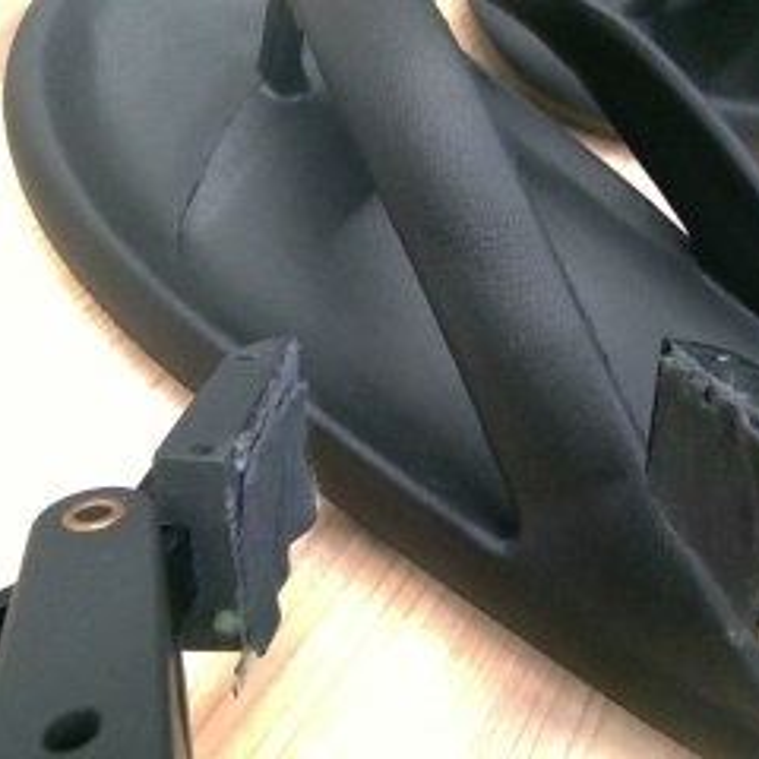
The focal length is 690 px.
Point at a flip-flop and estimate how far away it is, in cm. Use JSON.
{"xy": [314, 188], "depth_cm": 16.1}
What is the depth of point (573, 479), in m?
0.117
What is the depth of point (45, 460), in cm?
13.7
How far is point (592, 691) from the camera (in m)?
0.148
